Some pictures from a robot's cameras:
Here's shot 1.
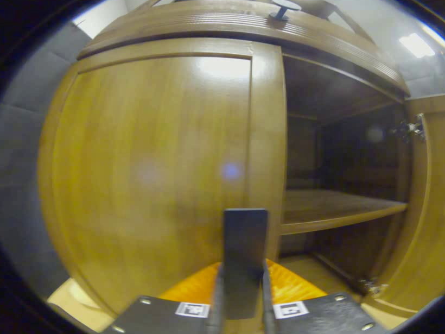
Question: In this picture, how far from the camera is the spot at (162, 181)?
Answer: 11.2 cm

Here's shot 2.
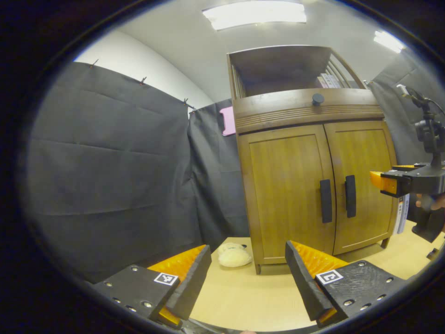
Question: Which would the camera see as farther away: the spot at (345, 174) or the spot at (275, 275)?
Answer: the spot at (275, 275)

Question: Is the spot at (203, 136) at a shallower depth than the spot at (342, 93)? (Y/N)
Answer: N

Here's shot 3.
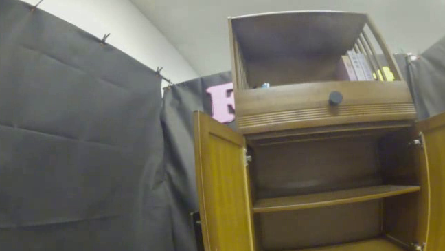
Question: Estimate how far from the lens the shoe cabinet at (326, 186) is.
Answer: 36.7 cm

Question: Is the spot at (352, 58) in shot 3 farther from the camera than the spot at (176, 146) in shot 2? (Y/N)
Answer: N

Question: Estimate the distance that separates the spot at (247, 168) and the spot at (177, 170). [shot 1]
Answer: 4.7 cm

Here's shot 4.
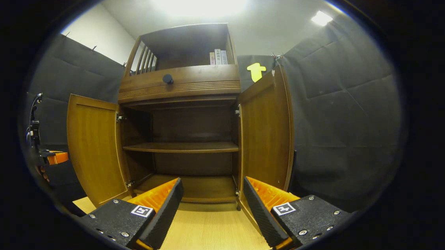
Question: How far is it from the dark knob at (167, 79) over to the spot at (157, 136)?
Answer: 47.9 cm

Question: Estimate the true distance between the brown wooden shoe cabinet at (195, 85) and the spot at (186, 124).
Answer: 36.2 cm

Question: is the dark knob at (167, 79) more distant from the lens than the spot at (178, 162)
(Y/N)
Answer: N

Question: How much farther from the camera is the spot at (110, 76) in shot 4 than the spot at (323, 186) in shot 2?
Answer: 52.7 cm

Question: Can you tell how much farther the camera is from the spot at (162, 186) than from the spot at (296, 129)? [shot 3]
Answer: 39.7 cm

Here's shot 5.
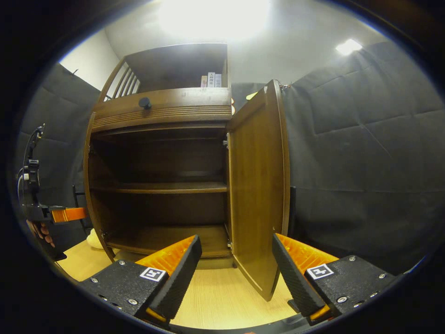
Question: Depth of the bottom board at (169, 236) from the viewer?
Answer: 57.7 cm

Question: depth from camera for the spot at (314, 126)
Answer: 79.3 cm

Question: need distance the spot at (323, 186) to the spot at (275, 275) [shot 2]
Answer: 33.9 cm

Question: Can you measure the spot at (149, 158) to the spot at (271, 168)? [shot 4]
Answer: 70.8 cm

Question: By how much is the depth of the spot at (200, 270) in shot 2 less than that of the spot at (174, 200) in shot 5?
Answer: 65.2 cm

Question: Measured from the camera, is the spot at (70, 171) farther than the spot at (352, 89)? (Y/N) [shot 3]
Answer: Y

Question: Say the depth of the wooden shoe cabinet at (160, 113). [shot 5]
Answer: 40.0 cm

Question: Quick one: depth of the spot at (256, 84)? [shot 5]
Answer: 123.1 cm

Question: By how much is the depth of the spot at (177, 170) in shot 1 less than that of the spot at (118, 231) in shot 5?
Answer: 38.8 cm

